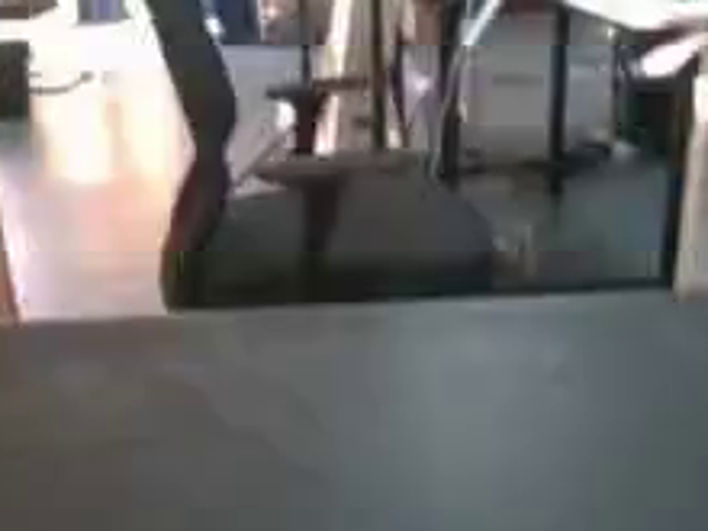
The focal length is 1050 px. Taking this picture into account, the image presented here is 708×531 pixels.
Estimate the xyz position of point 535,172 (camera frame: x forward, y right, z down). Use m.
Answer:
(3.643, 0.594, -0.298)

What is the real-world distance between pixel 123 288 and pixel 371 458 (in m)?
2.581

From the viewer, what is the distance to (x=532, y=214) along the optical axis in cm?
324.9

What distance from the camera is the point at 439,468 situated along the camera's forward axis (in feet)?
1.449

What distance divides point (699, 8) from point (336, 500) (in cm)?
130.4

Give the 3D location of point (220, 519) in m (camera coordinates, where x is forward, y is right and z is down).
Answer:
(0.409, -0.054, 0.101)

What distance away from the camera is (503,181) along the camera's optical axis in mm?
3552

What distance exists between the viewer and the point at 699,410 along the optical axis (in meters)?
0.481

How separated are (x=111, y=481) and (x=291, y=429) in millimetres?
85

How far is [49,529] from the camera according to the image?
0.405 metres

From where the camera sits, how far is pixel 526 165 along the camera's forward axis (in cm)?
368.9

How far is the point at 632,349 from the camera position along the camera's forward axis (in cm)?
54.0

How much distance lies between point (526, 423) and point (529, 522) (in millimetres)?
78

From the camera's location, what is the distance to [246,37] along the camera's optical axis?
5.415 metres

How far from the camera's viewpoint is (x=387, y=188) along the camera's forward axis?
174.2 centimetres

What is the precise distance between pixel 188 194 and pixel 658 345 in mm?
1170

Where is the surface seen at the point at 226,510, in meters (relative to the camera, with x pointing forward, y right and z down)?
(0.416, -0.052, 0.099)
